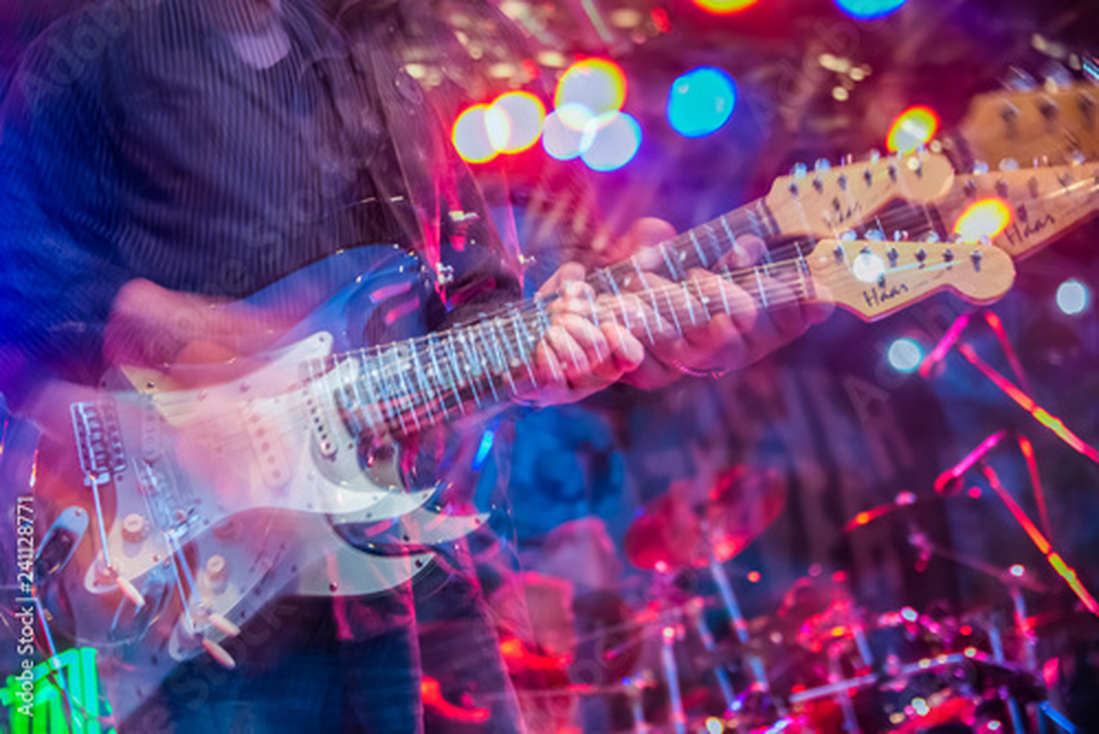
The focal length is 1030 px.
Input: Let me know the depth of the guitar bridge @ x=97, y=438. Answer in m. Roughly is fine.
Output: About 0.92 m.
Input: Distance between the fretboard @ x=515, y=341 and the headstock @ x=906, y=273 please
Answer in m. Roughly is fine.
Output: About 0.37 m.
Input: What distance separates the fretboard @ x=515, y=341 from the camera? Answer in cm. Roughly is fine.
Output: About 97 cm.
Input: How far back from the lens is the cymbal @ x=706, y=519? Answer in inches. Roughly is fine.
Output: About 79 in.
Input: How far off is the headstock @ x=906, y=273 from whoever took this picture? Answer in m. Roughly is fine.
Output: About 0.94 m.
